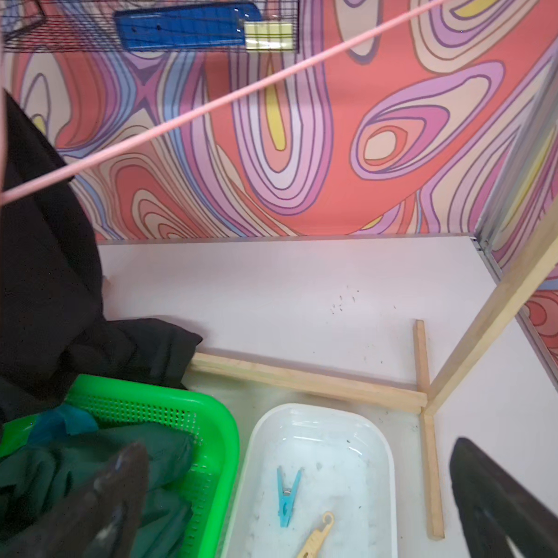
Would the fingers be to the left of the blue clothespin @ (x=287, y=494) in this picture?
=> no
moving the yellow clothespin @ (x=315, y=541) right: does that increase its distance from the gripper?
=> yes
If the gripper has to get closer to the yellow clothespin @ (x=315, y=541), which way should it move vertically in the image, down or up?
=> down
